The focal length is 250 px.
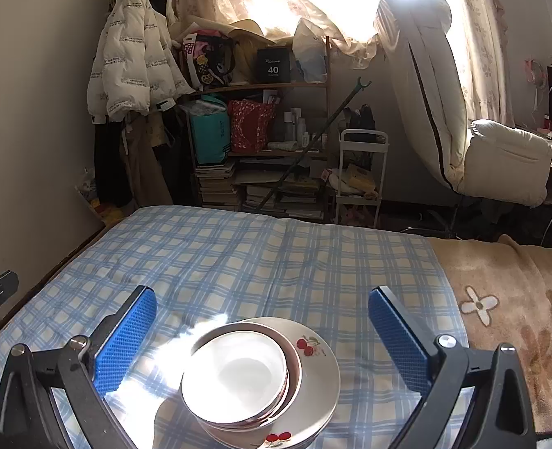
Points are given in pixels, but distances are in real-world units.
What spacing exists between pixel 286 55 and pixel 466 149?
0.826m

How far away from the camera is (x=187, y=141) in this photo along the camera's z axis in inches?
49.97

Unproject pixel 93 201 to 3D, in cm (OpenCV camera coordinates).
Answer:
(-94.4, -11.3, 105.8)

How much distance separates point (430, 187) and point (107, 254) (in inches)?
63.37

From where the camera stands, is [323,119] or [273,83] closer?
[273,83]

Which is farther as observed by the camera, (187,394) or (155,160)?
(155,160)

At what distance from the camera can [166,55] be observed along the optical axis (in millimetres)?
876

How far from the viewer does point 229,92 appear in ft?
3.466

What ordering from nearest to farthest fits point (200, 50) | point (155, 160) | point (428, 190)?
1. point (200, 50)
2. point (155, 160)
3. point (428, 190)

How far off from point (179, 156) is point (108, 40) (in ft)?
2.473

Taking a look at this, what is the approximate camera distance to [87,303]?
0.375m

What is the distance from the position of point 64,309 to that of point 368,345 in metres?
0.553

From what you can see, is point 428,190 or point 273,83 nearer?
point 273,83

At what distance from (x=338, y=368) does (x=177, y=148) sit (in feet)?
4.311

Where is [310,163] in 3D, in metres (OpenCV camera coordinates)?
(0.170, -0.296, 1.208)

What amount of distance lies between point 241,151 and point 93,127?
2.881ft

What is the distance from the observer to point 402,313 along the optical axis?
8.2cm

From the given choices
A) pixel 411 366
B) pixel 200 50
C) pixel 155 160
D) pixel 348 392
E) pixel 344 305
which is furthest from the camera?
pixel 155 160

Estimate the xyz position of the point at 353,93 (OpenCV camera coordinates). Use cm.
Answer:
(33.6, -54.7, 93.0)

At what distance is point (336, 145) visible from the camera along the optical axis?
1.127 metres

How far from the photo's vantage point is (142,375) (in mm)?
278

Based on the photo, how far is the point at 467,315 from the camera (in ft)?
1.071

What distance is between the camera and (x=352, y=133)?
2.886ft
